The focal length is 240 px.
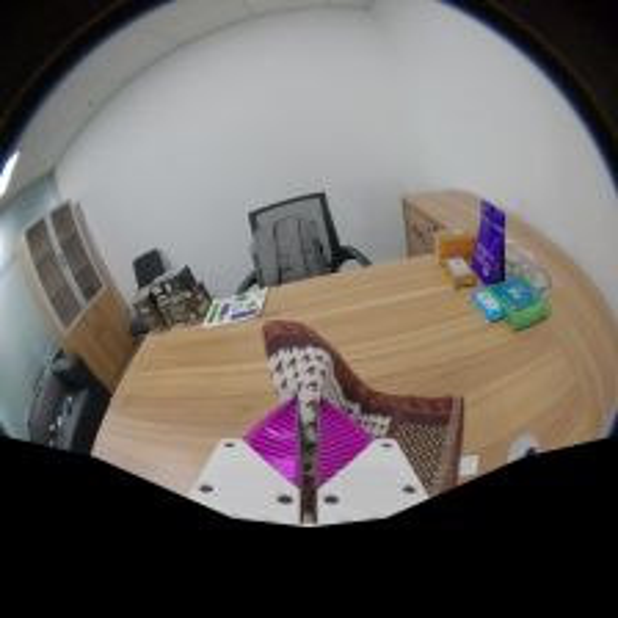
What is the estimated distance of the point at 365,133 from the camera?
125.8 centimetres

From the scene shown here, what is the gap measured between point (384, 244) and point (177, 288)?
1.531m

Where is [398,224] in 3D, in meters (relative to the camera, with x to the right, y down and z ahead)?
(0.667, -0.623, 1.647)

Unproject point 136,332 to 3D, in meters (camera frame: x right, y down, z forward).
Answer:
(-1.449, 0.203, 1.633)

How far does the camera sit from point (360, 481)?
70 millimetres

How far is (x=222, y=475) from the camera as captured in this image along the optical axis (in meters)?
0.071

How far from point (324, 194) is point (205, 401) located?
1074 mm

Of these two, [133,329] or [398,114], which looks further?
[133,329]

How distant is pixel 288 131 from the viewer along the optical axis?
1251mm

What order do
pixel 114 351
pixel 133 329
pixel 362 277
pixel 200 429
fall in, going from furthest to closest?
pixel 114 351, pixel 133 329, pixel 362 277, pixel 200 429

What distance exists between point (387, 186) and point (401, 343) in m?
1.445

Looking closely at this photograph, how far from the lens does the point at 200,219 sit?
160.1cm

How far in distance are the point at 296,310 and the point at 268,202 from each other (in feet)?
4.037

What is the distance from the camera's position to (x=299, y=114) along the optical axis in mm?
1176

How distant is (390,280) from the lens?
1.986 feet

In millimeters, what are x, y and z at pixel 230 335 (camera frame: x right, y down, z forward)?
(-204, 70, 598)

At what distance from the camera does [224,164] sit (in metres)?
1.367

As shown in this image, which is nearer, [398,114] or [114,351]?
[398,114]

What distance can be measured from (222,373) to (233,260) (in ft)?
4.849

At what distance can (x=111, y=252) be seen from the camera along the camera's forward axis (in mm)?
1686

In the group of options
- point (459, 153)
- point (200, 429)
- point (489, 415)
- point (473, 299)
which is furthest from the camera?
point (459, 153)

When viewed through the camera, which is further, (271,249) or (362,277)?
(271,249)

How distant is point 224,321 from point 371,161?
1418mm
